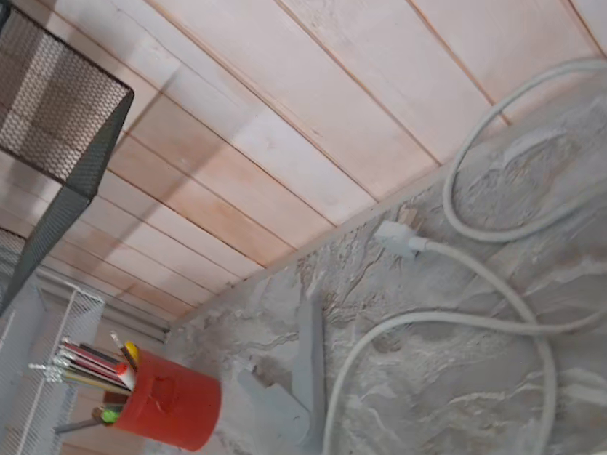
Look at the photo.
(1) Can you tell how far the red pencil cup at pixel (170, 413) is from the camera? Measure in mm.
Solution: 566
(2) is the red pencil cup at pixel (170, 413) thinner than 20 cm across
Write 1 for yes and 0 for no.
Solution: 1
